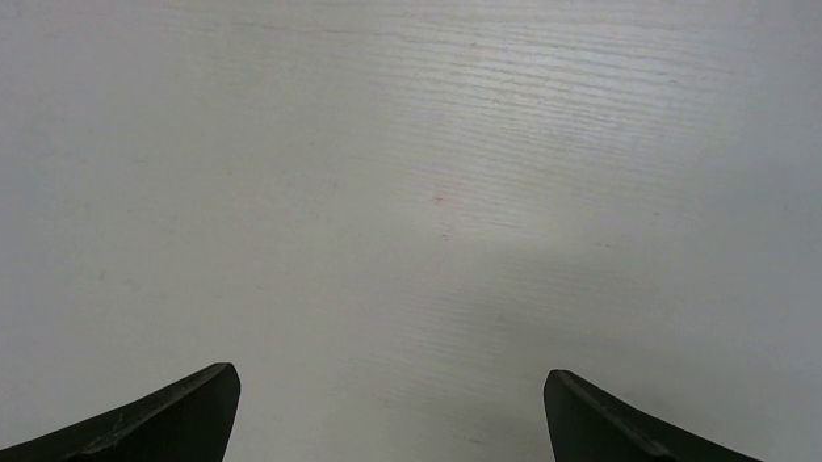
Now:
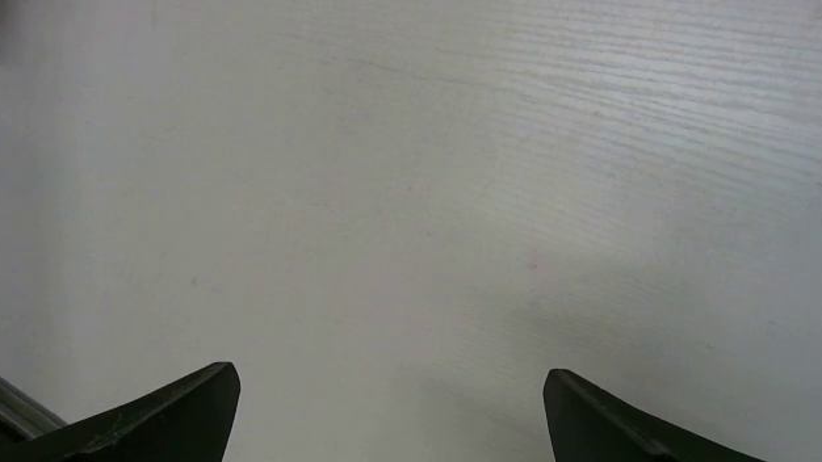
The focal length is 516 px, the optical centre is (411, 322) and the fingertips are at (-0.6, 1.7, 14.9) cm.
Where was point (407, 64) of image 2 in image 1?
[291, 21]
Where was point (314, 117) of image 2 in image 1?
[205, 85]
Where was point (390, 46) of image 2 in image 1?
[272, 5]
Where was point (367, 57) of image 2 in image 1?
[250, 19]
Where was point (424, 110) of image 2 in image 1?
[314, 64]
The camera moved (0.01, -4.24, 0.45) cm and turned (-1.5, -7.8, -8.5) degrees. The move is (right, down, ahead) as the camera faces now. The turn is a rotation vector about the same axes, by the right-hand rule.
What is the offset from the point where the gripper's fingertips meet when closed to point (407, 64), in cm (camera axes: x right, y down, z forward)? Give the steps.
Match in image 1: (291, 21)
Lens distortion: small
Without the rotation = (291, 21) rotated by (1.5, 7.8, 8.5) degrees = (408, -2)
Disparity in y = -2 - 64 = -66 px
Pixels from centre = -2 - 322 = -324 px
Depth = (focal length * move down - pixels from centre * move ahead) / disparity = (516 * (-4.24) - (-324) * 0.45) / (-66) = (-2187.84 - (-145.8)) / (-66) = -2042.04 / (-66) = 30.9 cm
Right of the camera: about -0.2 cm
Down from the camera: about -15.6 cm
From the fingertips = (right, down, depth) - fingertips = (-0.2, -15.6, 30.9) - (-0.6, 1.7, 14.9) = (0.4, -17.3, 16.0) cm
Would closing now pinch that exact spot? no
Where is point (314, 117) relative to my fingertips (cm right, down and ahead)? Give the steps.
Match in image 1: (205, 85)
Lens distortion: small
Without the rotation = (205, 85) rotated by (1.5, 7.8, 8.5) degrees = (317, 56)
Disparity in y = 56 - 117 = -61 px
Pixels from centre = 56 - 322 = -266 px
Depth = (focal length * move down - pixels from centre * move ahead) / disparity = (516 * (-4.24) - (-266) * 0.45) / (-61) = (-2187.84 - (-119.7)) / (-61) = -2068.14 / (-61) = 33.9 cm
Right of the camera = (x - centre x) * depth / focal length = (314 - 411) * 33.9 / 516 = -6.4 cm
Down from the camera = (y - centre y) * depth / focal length = (117 - 322) * 33.9 / 516 = -13.5 cm
From the fingertips = (right, down, depth) - fingertips = (-6.4, -13.5, 33.9) - (-0.6, 1.7, 14.9) = (-5.8, -15.2, 19.0) cm
Would closing now pinch that exact spot? no
